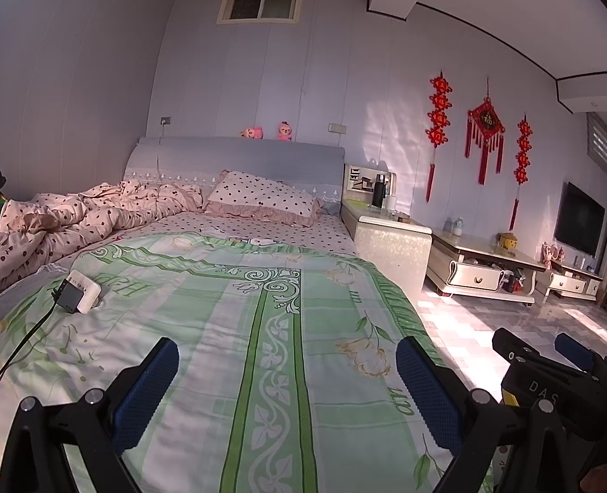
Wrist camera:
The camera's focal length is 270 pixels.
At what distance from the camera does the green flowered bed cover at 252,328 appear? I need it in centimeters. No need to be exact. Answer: Around 52cm.
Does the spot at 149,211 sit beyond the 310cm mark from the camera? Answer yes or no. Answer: No
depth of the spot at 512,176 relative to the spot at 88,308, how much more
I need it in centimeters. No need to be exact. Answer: Around 191cm, I think.
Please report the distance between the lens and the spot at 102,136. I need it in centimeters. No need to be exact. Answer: Approximately 169cm.
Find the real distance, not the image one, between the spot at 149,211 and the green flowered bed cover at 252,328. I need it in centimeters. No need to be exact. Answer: Around 125cm, point to point.
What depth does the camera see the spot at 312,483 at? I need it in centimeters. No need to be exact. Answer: The spot at 312,483 sits about 21cm away.
